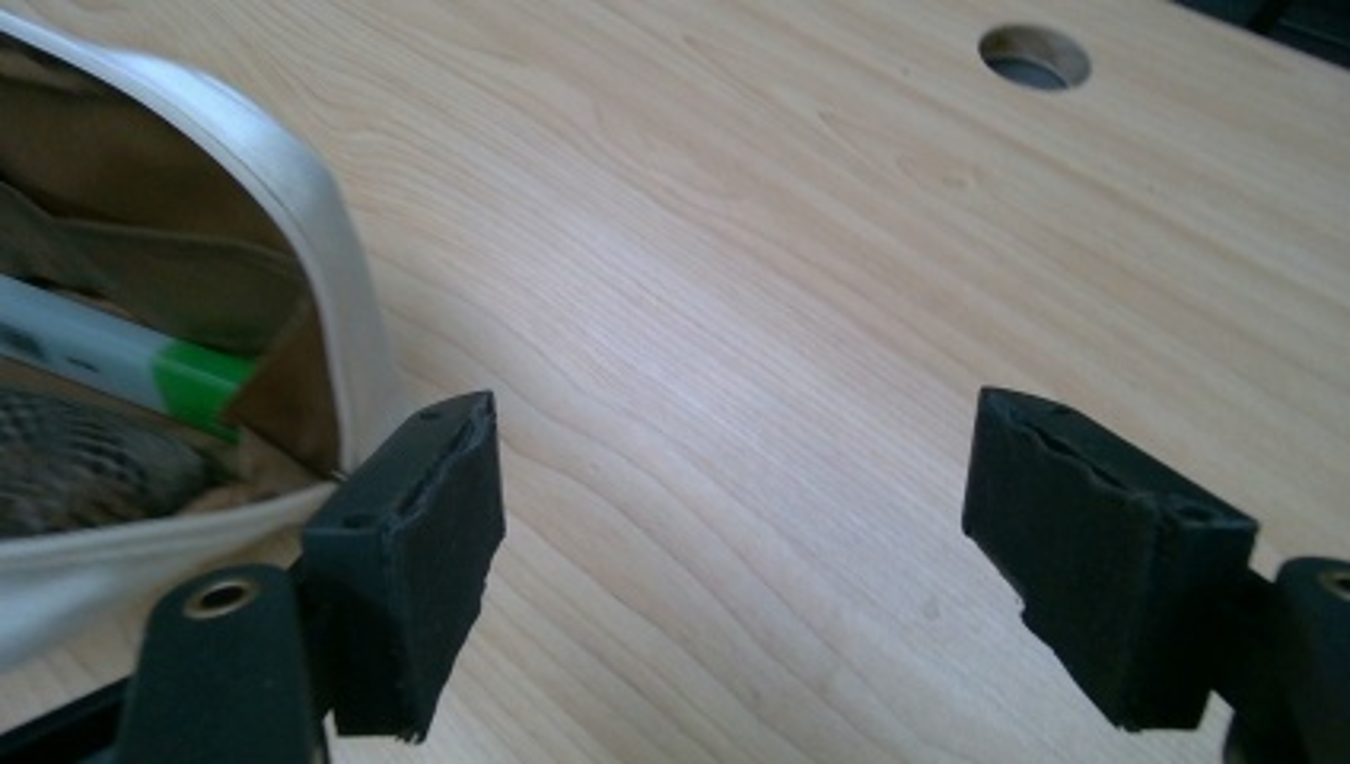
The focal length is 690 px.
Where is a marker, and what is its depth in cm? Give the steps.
Position in the image: (176, 377)
Edges: (105, 393), (129, 323)
Size in the image = √((129 − 105)² + (393 − 323)²) = 74 px
True size ≈ 2.2 cm
Depth = focal length × true size ÷ size in the image = 690 × 2.2 ÷ 74 = 20.5 cm
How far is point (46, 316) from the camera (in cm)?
19.5
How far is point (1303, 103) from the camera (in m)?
0.296
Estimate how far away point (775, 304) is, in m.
0.236
